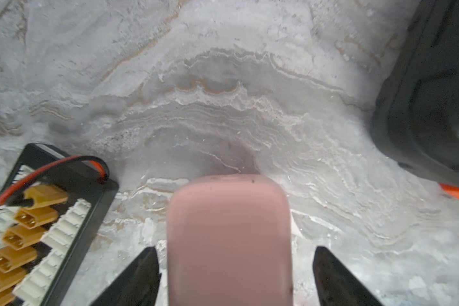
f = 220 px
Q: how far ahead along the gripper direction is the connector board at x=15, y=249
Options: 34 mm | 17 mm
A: 34 mm
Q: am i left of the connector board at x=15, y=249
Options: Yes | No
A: No
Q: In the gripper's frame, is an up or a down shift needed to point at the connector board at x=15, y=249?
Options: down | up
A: down
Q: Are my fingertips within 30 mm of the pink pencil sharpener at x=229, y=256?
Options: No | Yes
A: Yes
